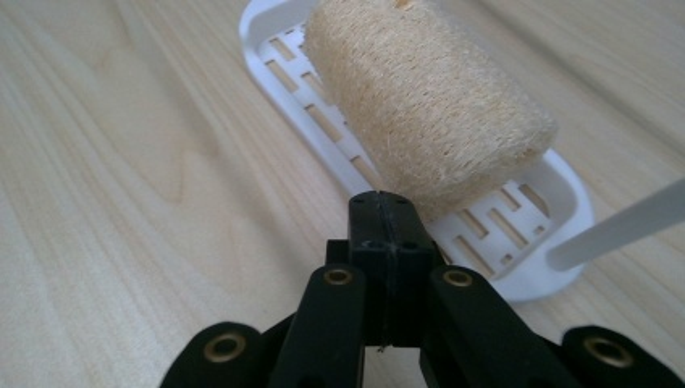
the depth at point (286,96)? [inches] No need to be exact. -> 6 inches.
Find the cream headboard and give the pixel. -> There isn't a cream headboard in this view.
Checking: how far is point (506,47) from point (370,248)? [inches] No need to be exact. -> 6 inches.
Locate the tan cylindrical loofah and estimate the distance from the camera (inches). -> (428,113), 4 inches
